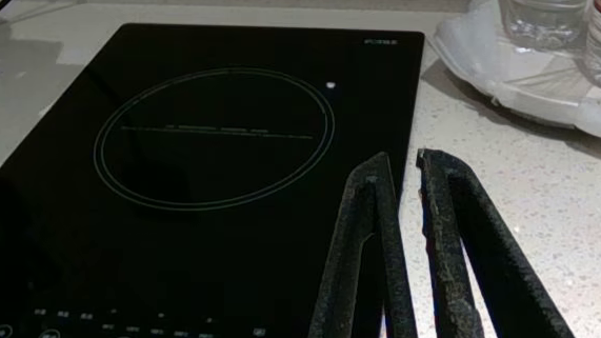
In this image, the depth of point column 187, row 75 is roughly 23.8 inches.
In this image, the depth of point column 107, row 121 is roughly 22.0 inches.
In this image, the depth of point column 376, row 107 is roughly 21.2 inches.
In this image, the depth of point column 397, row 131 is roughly 20.2 inches.
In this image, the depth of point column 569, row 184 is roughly 17.9 inches.
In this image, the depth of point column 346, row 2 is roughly 26.6 inches.
